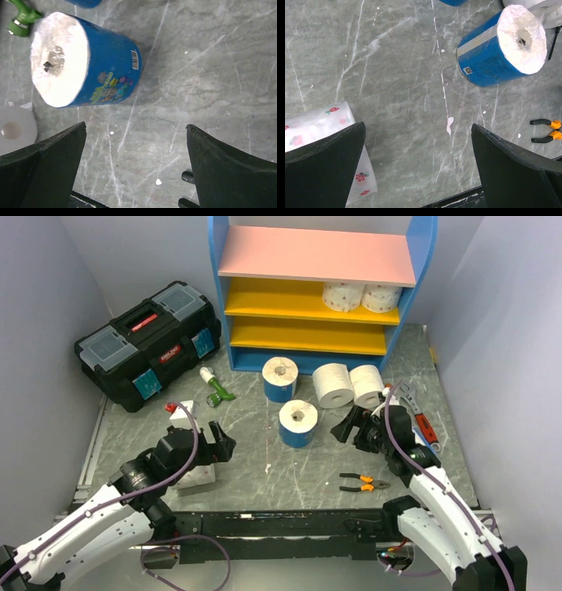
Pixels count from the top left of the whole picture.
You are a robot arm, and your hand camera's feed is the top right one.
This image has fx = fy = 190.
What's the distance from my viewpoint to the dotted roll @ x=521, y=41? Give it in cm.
27.4 centimetres.

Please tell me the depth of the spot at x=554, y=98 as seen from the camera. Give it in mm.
461 millimetres.

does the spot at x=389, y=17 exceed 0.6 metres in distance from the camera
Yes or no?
No.

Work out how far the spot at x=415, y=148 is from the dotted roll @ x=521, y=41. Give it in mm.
229 millimetres.

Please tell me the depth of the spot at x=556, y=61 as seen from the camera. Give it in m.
0.482 metres.

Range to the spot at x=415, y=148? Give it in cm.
30.0 centimetres.

